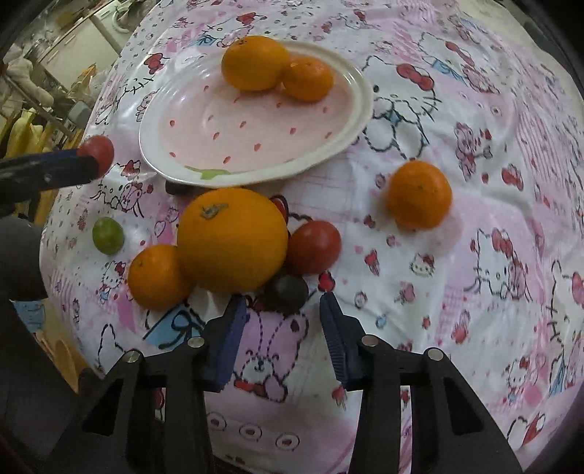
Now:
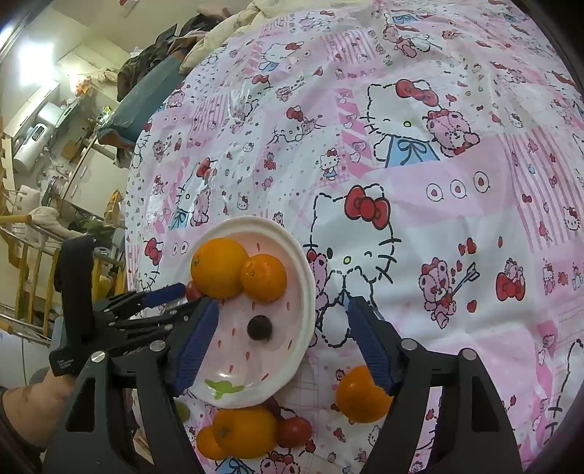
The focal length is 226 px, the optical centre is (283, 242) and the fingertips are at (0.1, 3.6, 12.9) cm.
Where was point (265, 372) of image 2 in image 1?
[287, 158]
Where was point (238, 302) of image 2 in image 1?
[259, 100]
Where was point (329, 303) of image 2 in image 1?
[374, 116]
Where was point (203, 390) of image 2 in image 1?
[182, 173]
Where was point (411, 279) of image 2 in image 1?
[449, 126]
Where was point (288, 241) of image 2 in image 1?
[343, 64]
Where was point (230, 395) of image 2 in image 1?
[226, 176]
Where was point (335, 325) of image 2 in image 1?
[379, 133]
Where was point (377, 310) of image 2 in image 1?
[423, 132]
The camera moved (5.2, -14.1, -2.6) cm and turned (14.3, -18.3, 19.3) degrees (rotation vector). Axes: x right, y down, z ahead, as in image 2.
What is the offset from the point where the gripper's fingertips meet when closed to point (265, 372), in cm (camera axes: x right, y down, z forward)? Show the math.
Match in image 1: (287, 158)
Lens distortion: too large to triangulate
Estimated depth ≈ 17.6 cm
Right of the camera ≈ -1.5 cm
Down from the camera ≈ 11.5 cm
From the fingertips = (right, down, depth) − fingertips = (-1.5, 11.5, 17.6) − (0.1, 3.6, 12.9) = (-1.6, 7.9, 4.7) cm
Between the fingers? no
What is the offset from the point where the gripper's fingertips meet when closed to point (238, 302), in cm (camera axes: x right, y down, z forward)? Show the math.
Match in image 1: (259, 100)
Lens distortion: too large to triangulate
Estimated depth ≈ 23.1 cm
Right of the camera ≈ -4.8 cm
Down from the camera ≈ 6.4 cm
From the fingertips = (right, down, depth) − fingertips = (-4.8, 6.4, 23.1) − (0.1, 3.6, 12.9) = (-4.9, 2.8, 10.2) cm
Between the fingers? no
